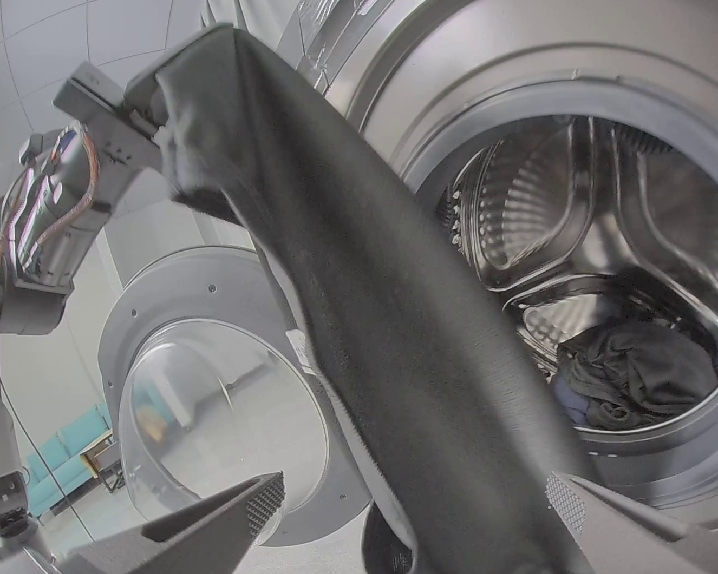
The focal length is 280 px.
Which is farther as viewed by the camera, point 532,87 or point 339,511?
point 339,511

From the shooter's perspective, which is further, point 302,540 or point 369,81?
point 302,540

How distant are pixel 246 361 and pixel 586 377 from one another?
397mm

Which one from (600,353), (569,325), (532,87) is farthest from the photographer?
(569,325)

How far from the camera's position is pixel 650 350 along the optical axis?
0.186 metres

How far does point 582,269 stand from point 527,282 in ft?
0.333

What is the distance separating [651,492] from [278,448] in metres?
0.391

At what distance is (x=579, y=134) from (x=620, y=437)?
0.380m

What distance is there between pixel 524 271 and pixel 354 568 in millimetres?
732

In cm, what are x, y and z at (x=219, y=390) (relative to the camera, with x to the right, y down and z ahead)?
(-17.6, 12.1, 32.2)

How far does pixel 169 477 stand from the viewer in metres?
0.340

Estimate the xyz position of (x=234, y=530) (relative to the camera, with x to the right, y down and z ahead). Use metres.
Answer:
(-0.041, 0.070, 0.064)

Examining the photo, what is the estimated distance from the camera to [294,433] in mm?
316

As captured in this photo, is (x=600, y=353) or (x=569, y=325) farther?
(x=569, y=325)

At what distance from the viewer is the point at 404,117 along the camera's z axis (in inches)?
7.64

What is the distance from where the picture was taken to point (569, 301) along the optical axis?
382 millimetres

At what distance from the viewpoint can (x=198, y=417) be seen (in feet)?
1.070

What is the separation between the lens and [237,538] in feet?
0.209

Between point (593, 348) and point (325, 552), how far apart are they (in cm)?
76.3

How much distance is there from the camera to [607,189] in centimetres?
27.8

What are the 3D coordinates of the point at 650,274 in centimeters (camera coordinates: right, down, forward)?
(38.2, -3.5, 26.0)

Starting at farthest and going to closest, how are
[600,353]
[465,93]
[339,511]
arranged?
[339,511] > [600,353] > [465,93]

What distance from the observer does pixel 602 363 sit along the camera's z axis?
24.7cm
